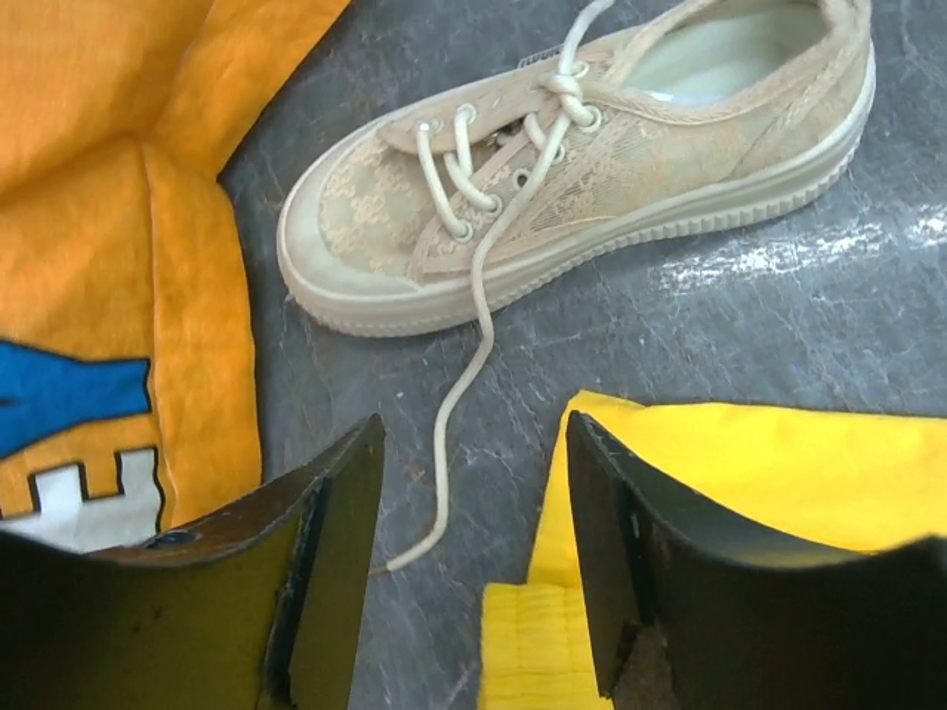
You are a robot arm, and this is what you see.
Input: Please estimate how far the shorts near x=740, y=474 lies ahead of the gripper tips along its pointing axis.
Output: approx. 1.1 inches
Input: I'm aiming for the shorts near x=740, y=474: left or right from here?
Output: right
